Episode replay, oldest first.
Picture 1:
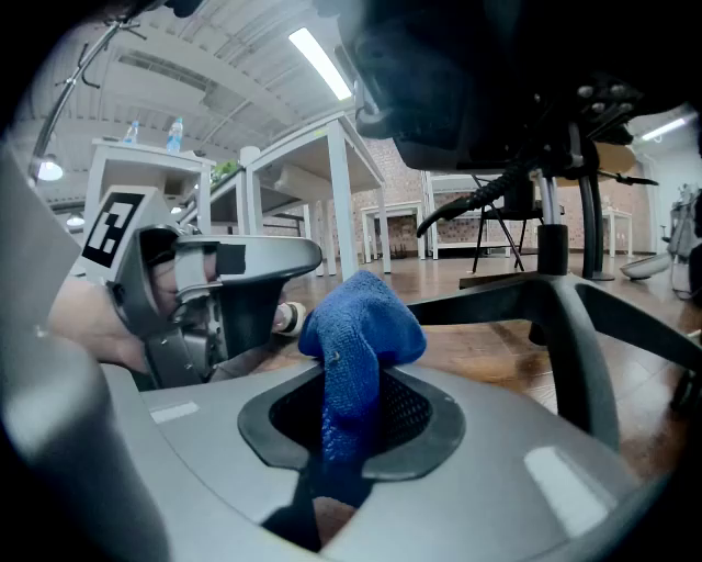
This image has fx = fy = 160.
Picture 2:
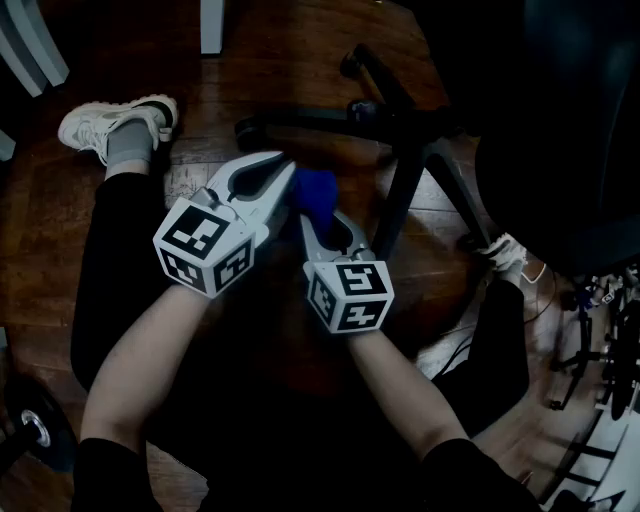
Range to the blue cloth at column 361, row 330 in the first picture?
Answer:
approximately 86 mm
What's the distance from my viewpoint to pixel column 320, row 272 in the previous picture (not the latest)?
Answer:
approximately 1492 mm
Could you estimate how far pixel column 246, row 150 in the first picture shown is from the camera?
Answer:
approximately 816 mm
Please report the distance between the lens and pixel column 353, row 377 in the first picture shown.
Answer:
approximately 75 mm
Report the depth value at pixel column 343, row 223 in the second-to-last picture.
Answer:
approximately 578 mm
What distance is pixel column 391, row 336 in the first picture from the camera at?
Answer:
approximately 94 mm
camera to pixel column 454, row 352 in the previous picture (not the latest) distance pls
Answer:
approximately 293 mm
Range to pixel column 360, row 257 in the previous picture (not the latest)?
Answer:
approximately 2238 mm
